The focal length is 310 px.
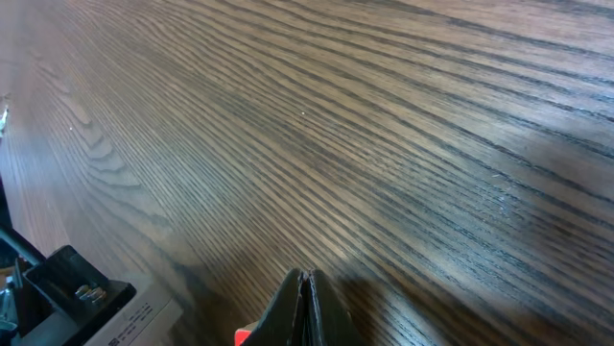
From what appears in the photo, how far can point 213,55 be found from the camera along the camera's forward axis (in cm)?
18.4

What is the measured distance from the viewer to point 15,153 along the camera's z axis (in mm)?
527

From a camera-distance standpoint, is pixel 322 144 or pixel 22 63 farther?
pixel 22 63

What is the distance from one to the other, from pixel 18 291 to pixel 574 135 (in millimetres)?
466

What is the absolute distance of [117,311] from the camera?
132 millimetres

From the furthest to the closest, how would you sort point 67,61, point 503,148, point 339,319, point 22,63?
point 22,63 → point 67,61 → point 503,148 → point 339,319

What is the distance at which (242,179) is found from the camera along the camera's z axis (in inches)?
6.25

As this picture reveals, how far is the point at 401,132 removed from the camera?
0.109m

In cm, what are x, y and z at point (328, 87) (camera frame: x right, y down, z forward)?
(1.0, -3.5, 13.0)

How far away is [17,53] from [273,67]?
0.722 meters

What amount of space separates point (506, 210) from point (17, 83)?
0.781 m

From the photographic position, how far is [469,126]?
95mm

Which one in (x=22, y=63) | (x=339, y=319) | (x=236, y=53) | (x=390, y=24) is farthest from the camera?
(x=22, y=63)

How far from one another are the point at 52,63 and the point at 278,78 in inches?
17.58

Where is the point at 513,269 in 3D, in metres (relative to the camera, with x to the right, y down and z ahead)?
(0.058, 0.027, 0.085)

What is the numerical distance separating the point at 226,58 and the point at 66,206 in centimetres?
28.3

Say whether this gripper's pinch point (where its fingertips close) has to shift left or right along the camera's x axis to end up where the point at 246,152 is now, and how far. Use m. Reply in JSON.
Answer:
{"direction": "left", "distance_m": 0.029}

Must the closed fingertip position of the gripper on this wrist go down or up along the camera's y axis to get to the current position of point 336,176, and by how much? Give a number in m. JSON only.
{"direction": "up", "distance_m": 0.033}

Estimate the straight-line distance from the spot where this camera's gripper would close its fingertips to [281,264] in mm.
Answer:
44

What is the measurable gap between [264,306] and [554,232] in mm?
113

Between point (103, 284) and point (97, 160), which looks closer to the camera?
point (103, 284)

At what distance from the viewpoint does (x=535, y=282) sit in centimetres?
8.2

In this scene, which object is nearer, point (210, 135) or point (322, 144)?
point (322, 144)

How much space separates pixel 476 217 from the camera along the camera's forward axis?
9.2cm

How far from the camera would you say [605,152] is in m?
0.076

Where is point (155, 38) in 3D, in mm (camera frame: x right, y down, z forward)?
(-112, -100, 234)

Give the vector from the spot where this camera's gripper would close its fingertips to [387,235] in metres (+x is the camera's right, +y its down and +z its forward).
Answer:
(0.029, -0.012, 0.014)
